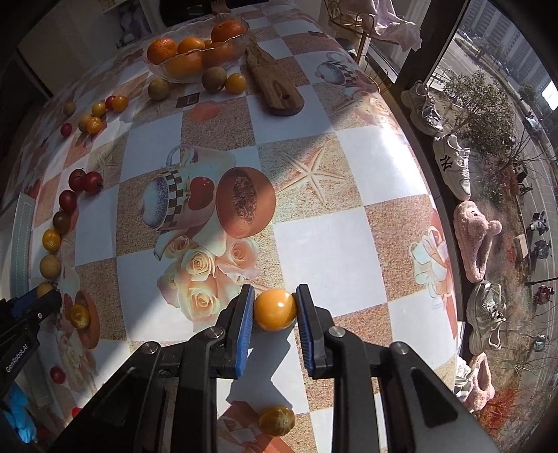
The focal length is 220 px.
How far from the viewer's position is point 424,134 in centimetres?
59.5

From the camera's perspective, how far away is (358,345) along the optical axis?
0.064 metres

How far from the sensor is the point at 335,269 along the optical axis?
0.427ft

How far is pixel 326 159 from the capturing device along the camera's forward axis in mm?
149

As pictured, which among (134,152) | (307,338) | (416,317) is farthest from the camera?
(134,152)

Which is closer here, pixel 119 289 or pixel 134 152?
pixel 119 289

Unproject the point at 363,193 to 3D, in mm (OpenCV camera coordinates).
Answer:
(63, -31, 139)

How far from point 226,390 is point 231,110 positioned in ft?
0.733

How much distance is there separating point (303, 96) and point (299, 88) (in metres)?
0.012

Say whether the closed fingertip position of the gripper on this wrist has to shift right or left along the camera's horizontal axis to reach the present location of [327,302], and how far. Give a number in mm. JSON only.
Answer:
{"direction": "right", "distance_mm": 33}

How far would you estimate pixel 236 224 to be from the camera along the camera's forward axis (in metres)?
0.141

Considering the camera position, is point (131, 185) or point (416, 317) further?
point (131, 185)

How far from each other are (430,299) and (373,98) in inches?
7.22

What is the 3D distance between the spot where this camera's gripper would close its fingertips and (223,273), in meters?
0.036

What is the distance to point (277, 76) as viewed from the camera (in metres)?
0.166

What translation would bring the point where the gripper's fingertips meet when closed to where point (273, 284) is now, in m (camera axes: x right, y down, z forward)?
(-0.001, -0.008, 0.002)

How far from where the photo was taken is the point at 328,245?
134mm

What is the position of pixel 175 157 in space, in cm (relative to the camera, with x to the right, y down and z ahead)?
(-8.1, -6.7, 15.6)

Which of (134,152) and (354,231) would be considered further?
(134,152)

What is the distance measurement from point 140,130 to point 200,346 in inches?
8.24

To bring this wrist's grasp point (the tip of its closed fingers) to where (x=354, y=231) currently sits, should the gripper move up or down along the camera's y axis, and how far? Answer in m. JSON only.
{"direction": "up", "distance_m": 0.040}

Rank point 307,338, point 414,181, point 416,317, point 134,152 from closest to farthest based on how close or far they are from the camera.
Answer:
1. point 307,338
2. point 416,317
3. point 414,181
4. point 134,152

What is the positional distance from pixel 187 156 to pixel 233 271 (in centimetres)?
10.0

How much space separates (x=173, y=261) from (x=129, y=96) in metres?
0.236

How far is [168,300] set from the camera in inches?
5.11

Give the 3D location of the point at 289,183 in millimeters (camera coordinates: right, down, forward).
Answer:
(11, -38, 146)

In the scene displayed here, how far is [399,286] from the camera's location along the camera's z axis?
0.122 meters
